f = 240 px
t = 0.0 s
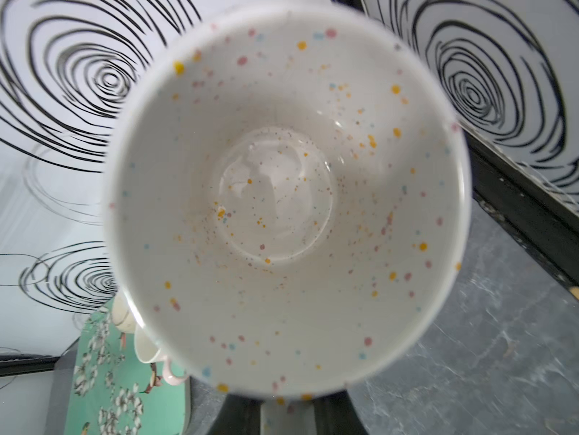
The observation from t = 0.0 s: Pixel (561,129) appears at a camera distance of twenty centimetres.
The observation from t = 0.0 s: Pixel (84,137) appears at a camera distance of thirty-eight centimetres.
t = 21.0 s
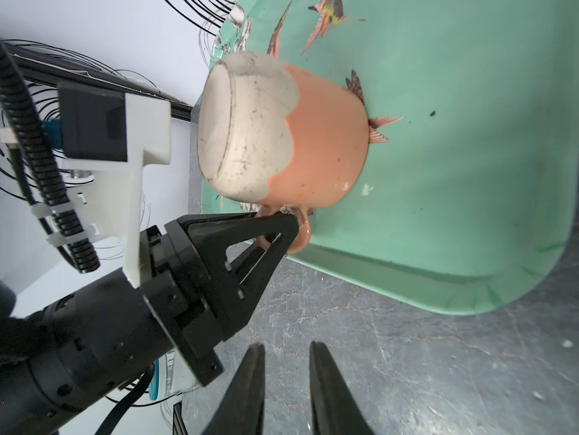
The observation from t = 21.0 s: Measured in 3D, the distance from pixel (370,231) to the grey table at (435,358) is eight centimetres.
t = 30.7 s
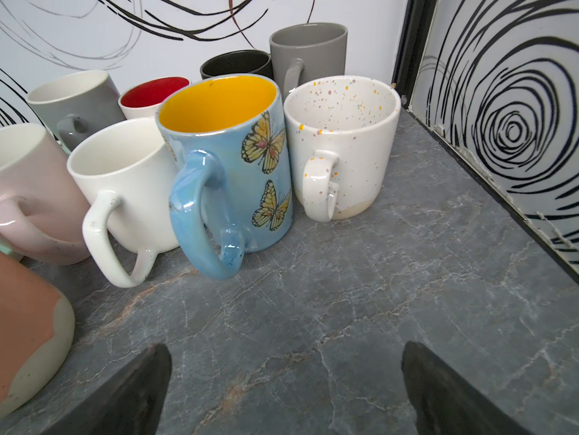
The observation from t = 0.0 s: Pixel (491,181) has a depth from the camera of twenty-nine centimetres.
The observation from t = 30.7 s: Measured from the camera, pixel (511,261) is nineteen centimetres away.
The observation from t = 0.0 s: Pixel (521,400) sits twenty centimetres from the camera.
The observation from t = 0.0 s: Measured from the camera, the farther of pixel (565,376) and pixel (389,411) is pixel (389,411).
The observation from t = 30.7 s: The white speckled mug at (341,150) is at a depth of seventeen centimetres.
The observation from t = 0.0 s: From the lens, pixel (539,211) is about twenty-six centimetres away.
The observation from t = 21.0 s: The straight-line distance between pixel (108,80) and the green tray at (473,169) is seventy-five centimetres.
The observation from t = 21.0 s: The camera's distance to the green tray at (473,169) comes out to twelve centimetres.
